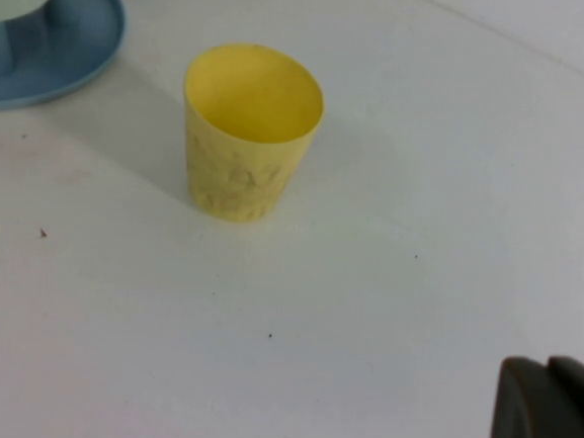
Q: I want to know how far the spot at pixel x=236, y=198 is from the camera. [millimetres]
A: 354
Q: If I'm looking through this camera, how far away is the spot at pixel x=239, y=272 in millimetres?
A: 360
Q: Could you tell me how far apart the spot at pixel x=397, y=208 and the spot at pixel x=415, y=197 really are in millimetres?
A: 19
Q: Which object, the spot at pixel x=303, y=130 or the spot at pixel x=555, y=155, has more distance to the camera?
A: spot at pixel x=555, y=155
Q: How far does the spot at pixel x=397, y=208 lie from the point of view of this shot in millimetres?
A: 418
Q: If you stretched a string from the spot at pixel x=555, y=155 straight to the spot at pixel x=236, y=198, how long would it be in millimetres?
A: 278
